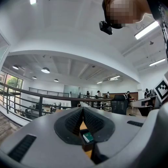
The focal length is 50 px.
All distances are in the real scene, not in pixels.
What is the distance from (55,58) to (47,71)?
5.079ft

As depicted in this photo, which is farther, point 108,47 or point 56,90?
point 56,90

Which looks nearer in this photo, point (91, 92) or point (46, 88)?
point (46, 88)

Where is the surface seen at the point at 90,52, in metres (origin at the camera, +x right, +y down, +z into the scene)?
(0.214, -1.014, 1.457)

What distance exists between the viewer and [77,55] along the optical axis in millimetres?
1269

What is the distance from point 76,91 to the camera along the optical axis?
22.382 feet

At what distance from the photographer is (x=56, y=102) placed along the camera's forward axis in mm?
5513

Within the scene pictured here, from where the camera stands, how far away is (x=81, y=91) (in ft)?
21.39

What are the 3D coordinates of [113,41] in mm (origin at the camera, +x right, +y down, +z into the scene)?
(1504, -2122, 1806)

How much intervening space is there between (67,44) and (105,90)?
6.45 meters

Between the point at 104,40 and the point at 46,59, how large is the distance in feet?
14.01

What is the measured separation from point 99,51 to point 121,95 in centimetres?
170.1

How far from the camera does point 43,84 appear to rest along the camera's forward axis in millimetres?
5117

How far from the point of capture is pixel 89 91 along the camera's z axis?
22.462ft

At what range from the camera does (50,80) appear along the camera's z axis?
5359mm

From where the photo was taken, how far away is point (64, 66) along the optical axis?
449.3cm

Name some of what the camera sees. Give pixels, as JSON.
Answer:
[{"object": "packet", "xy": [88, 137]}]

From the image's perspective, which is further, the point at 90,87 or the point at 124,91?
the point at 90,87
